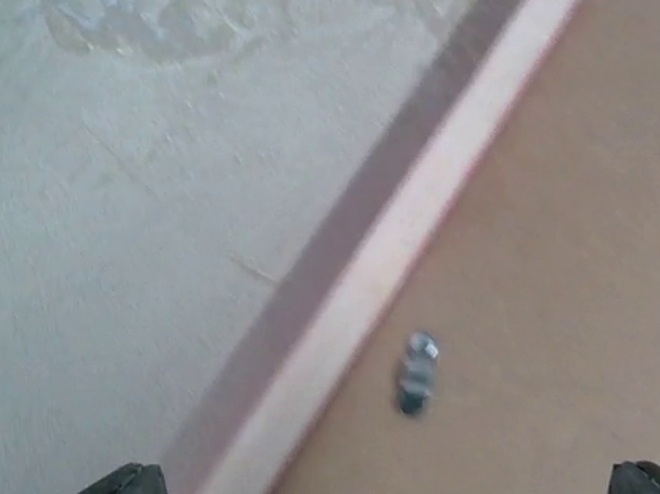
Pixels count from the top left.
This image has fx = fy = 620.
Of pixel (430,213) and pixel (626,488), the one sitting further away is pixel (430,213).
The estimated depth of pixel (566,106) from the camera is 0.196 m.
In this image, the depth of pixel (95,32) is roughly 0.209 m.
